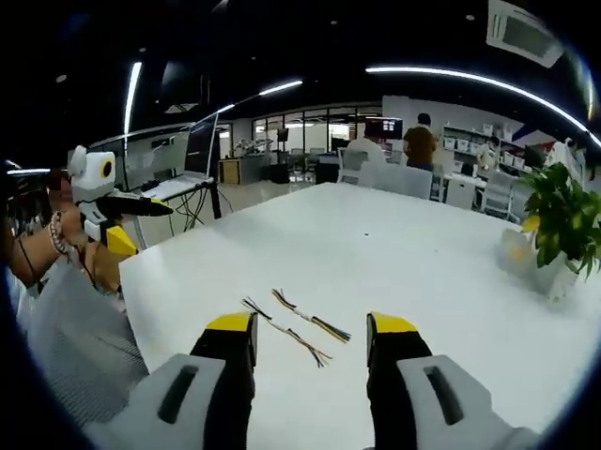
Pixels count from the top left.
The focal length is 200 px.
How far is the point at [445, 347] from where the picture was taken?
From the viewpoint of this photo, the point at [445, 347] is 20.2 centimetres away.
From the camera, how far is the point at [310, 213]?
The camera depth at the point at [310, 213] is 74.3 centimetres.
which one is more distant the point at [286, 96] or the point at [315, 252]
In this photo, of the point at [286, 96] and the point at [315, 252], the more distant one is the point at [286, 96].
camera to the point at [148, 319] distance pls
Relative to the camera, the point at [148, 319] sits at a depth of 24.7 centimetres.
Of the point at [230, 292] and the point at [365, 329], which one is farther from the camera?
Of the point at [365, 329] and the point at [230, 292], the camera is farther from the point at [230, 292].
